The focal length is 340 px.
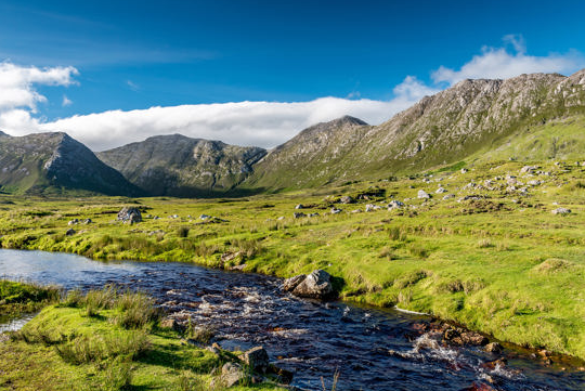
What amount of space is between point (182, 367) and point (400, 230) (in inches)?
1434

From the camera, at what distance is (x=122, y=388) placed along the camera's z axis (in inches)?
412

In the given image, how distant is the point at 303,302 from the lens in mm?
28221

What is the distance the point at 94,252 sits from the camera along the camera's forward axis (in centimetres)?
5523

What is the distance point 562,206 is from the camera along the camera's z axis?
5297cm

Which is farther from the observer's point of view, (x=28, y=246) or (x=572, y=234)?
(x=28, y=246)

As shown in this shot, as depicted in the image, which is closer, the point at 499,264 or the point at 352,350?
the point at 352,350

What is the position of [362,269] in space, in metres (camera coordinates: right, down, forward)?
(6.75, 7.16, 32.12)

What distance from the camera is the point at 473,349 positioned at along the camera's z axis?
18460 millimetres

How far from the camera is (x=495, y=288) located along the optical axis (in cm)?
2315

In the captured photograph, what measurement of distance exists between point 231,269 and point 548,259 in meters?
32.7

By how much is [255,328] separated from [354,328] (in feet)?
21.5

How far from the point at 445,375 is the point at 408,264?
1566 centimetres

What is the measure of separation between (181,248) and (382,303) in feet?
119

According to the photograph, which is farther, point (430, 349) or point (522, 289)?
point (522, 289)

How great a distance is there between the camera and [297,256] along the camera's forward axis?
41193mm

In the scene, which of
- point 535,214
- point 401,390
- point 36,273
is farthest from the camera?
point 535,214

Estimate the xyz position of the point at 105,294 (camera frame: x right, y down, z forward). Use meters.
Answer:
(-11.29, 6.03, 20.81)

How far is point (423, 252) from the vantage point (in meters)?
33.8

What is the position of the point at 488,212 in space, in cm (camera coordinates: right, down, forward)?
(3190, 297, 5388)

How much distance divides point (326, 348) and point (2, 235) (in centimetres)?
8313

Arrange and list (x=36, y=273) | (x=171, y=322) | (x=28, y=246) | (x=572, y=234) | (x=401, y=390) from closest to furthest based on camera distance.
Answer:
1. (x=401, y=390)
2. (x=171, y=322)
3. (x=572, y=234)
4. (x=36, y=273)
5. (x=28, y=246)

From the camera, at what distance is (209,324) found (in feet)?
73.4
